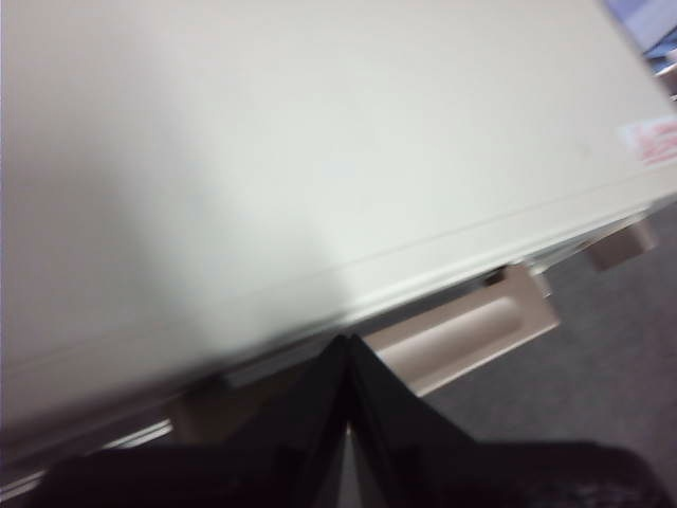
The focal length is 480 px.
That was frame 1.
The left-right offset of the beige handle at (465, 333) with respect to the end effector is 3.8 cm right.
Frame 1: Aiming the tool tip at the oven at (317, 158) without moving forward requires 0.8 cm left and 4.8 cm up.
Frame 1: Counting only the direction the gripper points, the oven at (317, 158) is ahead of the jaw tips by 2.9 cm.
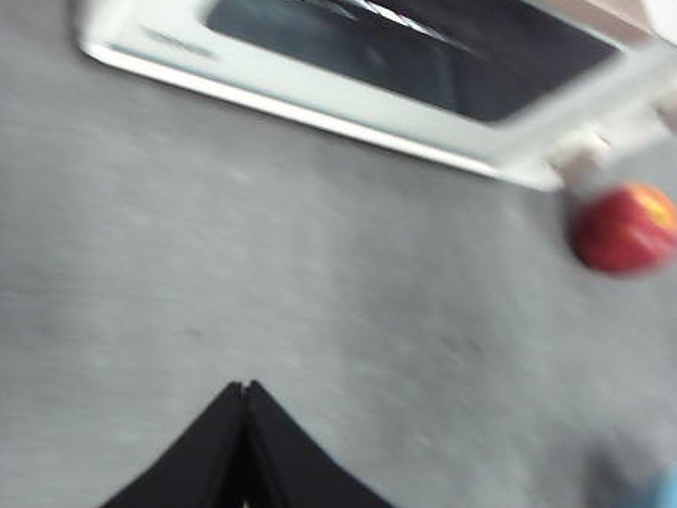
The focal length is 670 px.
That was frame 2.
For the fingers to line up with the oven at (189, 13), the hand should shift 2.6 cm left.
